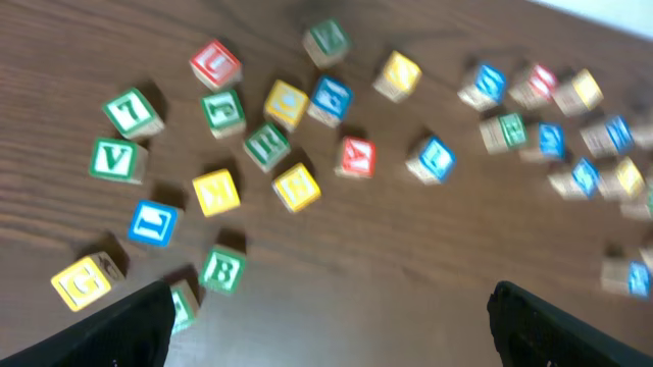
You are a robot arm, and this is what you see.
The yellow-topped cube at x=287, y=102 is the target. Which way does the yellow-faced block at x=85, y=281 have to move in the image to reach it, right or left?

right

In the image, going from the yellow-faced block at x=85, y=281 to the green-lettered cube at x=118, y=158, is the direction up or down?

up

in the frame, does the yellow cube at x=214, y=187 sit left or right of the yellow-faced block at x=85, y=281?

right

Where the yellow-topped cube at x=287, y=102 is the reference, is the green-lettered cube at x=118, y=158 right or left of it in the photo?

left

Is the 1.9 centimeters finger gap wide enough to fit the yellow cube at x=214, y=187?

nope

